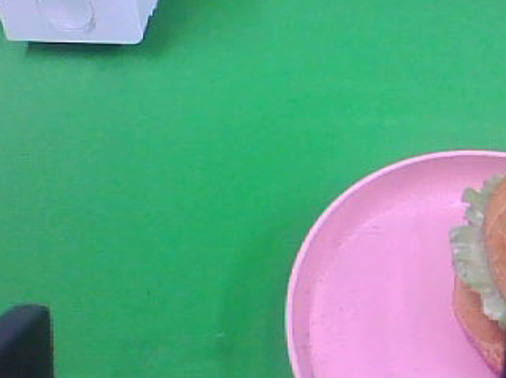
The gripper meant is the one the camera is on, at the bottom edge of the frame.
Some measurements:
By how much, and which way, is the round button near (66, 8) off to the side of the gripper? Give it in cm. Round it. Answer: It's 13 centimetres to the left.
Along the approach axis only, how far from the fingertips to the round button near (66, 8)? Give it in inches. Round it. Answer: I'd say 16 inches.
